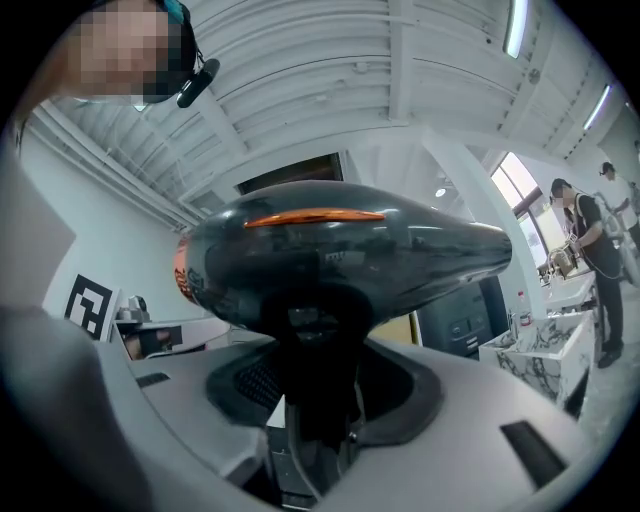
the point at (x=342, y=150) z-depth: 1.4 metres.
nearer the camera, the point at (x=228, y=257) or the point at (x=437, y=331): The point at (x=228, y=257).
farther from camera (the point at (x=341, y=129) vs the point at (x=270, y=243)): The point at (x=341, y=129).
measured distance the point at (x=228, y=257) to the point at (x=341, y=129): 1.7 metres.
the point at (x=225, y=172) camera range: 1.4 metres.
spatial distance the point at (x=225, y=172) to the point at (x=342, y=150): 1.3 metres.
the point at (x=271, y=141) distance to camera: 1.3 metres.
